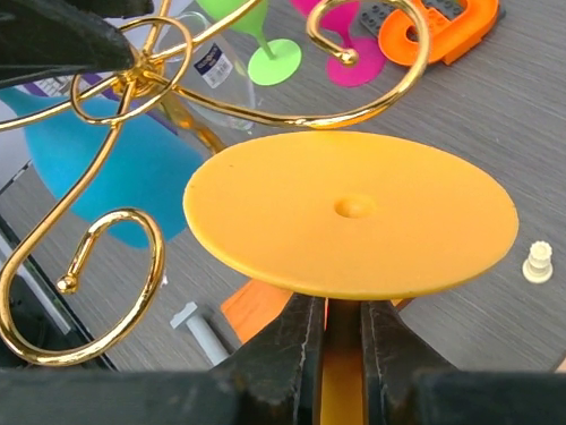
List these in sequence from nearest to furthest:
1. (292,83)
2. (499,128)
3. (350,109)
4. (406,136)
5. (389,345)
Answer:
(389,345) < (499,128) < (406,136) < (350,109) < (292,83)

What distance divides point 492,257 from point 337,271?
3.1cm

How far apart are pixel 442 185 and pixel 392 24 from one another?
503 millimetres

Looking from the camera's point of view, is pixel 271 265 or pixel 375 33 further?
pixel 375 33

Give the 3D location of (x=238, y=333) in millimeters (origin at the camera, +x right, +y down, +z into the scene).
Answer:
(-42, 118, 483)

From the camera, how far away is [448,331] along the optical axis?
0.419m

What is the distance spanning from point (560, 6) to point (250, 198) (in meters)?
0.564

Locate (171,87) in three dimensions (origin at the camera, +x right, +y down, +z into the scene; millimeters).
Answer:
(-45, -52, 215)

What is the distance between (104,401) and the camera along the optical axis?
34mm

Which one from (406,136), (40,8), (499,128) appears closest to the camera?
(40,8)

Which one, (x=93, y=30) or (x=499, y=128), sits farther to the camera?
(x=499, y=128)

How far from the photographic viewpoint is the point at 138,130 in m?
0.324

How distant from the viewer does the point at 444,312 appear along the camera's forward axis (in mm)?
428

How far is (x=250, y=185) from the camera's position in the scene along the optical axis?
118 mm

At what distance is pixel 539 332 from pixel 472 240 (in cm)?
35.4

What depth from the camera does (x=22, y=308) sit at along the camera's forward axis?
23.94 inches

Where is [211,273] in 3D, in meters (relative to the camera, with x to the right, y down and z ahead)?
(-0.076, 0.067, 0.549)

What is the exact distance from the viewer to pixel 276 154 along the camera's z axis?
132 mm

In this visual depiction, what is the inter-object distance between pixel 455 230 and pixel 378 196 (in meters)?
0.022

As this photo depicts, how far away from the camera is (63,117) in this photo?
289 millimetres

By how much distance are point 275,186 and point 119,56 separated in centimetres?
10.4

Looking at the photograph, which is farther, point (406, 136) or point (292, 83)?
point (292, 83)

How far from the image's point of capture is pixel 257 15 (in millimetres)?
565
